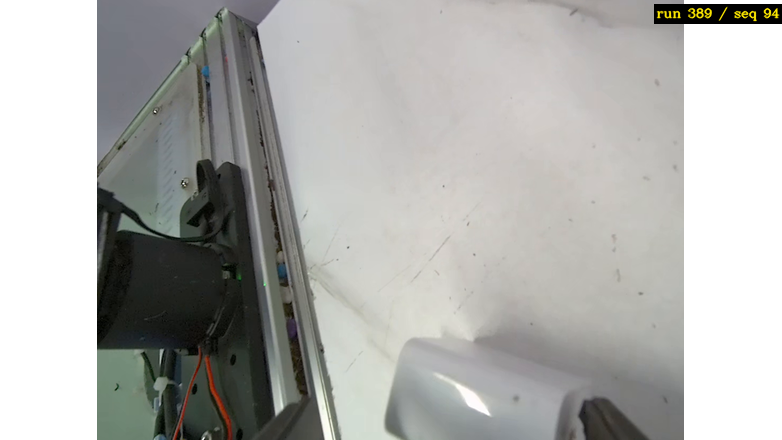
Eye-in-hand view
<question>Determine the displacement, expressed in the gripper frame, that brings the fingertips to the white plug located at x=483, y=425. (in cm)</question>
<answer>right 1.0 cm, then down 0.0 cm, then back 0.1 cm</answer>
